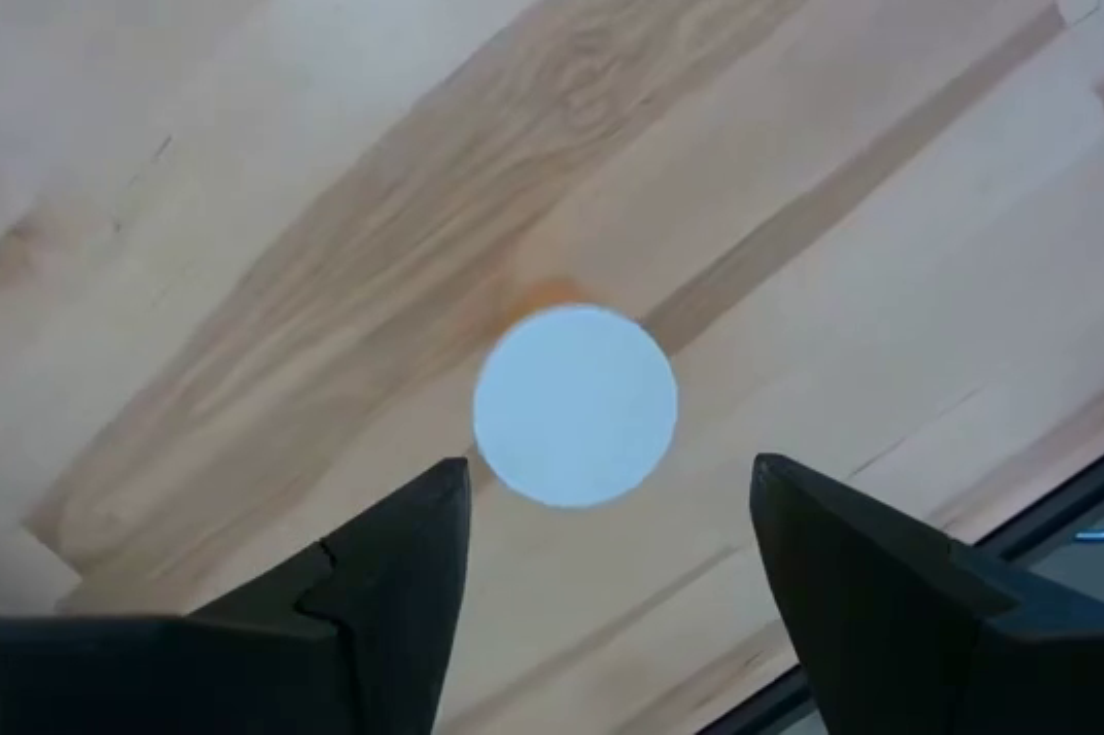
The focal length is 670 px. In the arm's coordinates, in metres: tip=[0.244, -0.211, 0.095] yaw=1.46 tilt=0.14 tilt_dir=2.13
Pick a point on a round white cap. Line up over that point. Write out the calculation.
Round white cap: at (575, 402)
Going straight down, the gripper lands at: (581, 418)
Error right in the image ≈ -0.001 m
Error up in the image ≈ 0.004 m
Image right, in the arm's axes = (cos(yaw), sin(yaw)) = (cos(1.46), sin(1.46)) = (0.111, 0.994)
Image up, in the arm's axes = (-sin(yaw), cos(yaw)) = (-0.994, 0.111)
Move = error right · image right + error up · image up = -0.001 · (0.111, 0.994) + 0.004 · (-0.994, 0.111) = (-0.004, -0.001) m
Goal = tip + move = (0.244, -0.211) + (-0.004, -0.001) = (0.240, -0.212) m
Length of the move = √((-0.004)² + (-0.001)²) = 0.004 m
Lined up to begin with (within 0.02 m)? 0.004 < 0.02, so yes
